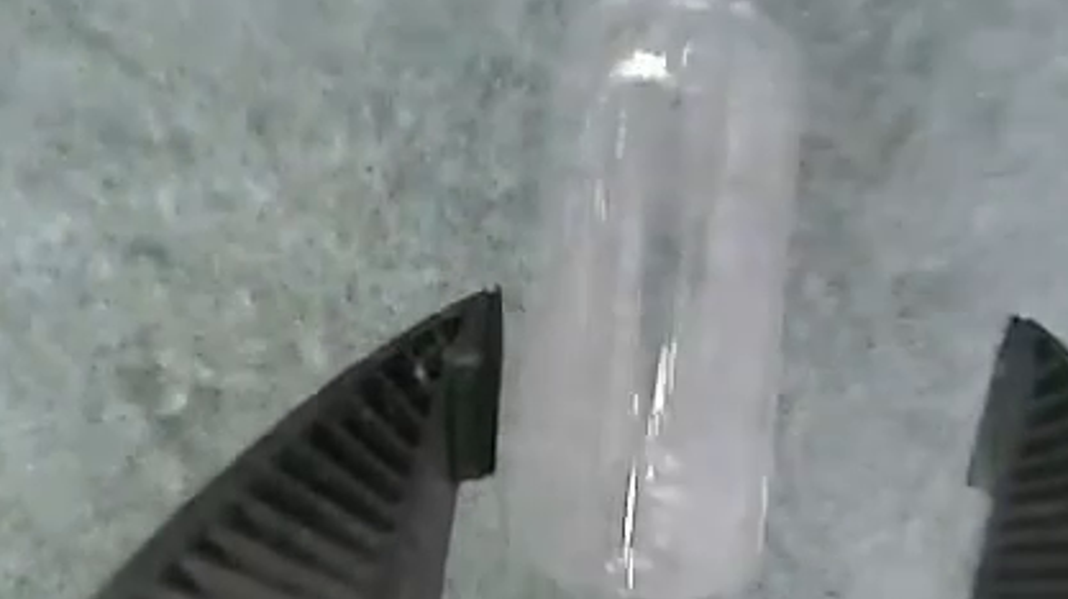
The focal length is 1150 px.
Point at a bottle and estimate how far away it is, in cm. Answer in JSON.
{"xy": [646, 367], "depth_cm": 22.3}
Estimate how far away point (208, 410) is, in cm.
19.9
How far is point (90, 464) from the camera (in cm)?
19.3
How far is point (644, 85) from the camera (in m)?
0.226
